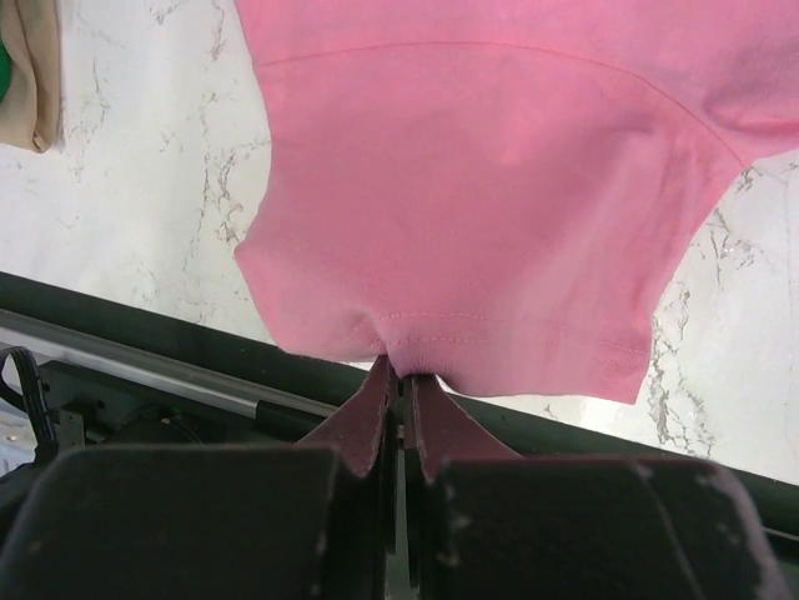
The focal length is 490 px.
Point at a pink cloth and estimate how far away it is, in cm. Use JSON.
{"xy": [501, 171], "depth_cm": 19.9}
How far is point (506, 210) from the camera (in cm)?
19.5
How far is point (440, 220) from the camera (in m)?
0.198
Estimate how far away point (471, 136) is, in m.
0.203
